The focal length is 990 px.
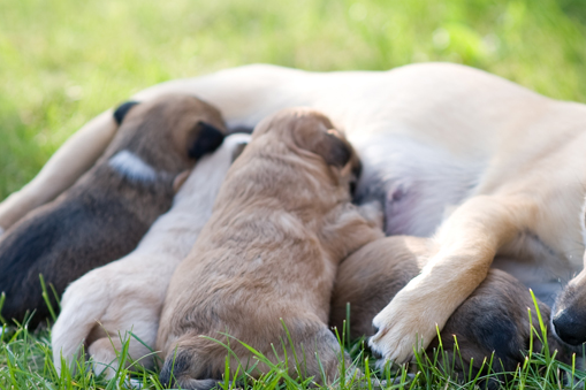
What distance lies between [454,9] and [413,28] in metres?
0.25

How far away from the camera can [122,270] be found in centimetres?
343

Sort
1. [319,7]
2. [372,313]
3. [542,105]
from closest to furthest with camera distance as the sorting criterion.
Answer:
[372,313]
[542,105]
[319,7]

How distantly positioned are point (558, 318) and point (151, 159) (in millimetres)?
1740

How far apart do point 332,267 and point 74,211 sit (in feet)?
3.35

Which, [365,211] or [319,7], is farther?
[319,7]

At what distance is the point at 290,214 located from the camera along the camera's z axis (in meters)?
3.42

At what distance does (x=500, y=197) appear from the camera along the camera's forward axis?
3532 mm

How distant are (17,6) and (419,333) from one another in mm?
4555

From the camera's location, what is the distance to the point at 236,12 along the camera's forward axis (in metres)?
6.21

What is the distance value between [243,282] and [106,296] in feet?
1.72

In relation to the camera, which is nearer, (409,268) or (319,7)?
(409,268)

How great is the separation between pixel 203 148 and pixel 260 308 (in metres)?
1.17

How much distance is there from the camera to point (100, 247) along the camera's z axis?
3.67m

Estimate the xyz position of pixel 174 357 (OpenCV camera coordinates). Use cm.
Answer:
(-34, 48, 292)

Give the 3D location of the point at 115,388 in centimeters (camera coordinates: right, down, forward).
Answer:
(-52, 57, 297)

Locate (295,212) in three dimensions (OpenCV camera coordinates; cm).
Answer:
(1, 6, 345)

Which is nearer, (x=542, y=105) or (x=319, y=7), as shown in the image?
(x=542, y=105)

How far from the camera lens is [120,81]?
5483mm

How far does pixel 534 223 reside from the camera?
349 cm

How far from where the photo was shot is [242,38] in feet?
19.4

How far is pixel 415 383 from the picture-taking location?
298 centimetres

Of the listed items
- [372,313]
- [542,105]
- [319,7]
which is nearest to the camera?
[372,313]
